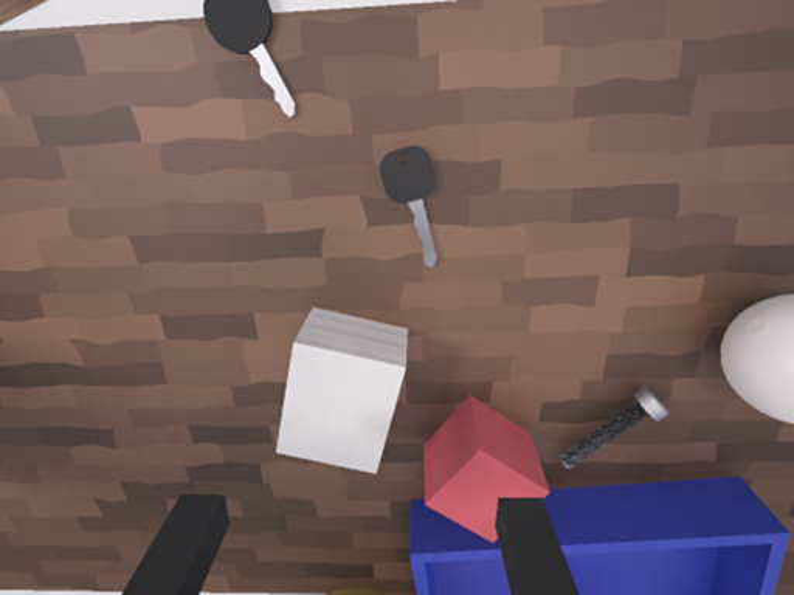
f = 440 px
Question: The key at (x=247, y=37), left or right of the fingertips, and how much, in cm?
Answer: Estimate: 4 cm to the left.

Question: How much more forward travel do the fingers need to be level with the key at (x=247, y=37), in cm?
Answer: Roughly 9 cm.

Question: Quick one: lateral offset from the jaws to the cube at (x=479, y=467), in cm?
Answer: 4 cm to the right or so.

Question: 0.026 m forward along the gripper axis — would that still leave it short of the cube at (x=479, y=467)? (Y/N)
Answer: Y

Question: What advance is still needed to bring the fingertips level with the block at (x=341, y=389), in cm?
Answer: Around 6 cm to go.

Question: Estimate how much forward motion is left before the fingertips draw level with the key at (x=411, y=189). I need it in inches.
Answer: Still 3 in.

